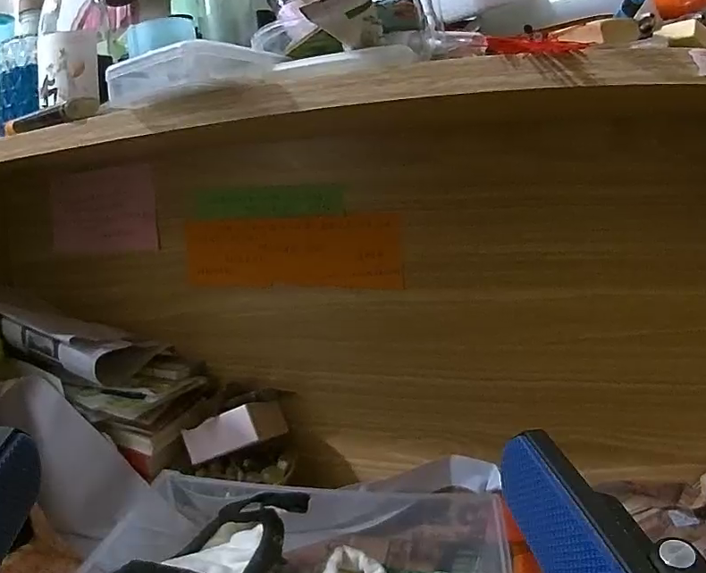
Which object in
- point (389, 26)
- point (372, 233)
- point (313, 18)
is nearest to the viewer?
point (313, 18)

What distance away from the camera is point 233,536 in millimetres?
332

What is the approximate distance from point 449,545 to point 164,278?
0.360 metres

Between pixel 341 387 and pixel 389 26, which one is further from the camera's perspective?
pixel 341 387

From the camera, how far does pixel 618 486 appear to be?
1.418 feet

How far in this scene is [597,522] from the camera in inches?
3.08

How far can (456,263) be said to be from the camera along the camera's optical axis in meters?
0.441

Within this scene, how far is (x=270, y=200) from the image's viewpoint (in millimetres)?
471

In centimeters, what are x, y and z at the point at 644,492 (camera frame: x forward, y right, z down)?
(42.4, 26.9, 18.2)

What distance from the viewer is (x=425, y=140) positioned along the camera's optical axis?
1.391 feet

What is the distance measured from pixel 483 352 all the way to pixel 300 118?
272mm

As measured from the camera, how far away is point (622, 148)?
1.250ft

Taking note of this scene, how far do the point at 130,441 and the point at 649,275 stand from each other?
1.496 feet

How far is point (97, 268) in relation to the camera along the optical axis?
538mm

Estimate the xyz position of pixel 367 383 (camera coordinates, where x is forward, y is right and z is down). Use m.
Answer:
(0.486, 0.014, 0.086)

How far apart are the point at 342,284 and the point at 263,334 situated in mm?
92

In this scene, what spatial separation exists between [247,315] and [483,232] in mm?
225

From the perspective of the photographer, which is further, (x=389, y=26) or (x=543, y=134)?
(x=543, y=134)

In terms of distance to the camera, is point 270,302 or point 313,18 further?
point 270,302

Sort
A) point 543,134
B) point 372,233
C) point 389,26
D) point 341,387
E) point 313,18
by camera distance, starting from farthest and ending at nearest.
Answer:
point 341,387
point 372,233
point 543,134
point 389,26
point 313,18

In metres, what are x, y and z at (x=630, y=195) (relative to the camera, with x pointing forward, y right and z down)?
(0.388, 0.218, -0.069)

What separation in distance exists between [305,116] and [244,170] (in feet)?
0.768

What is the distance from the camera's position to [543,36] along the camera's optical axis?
19.9 centimetres
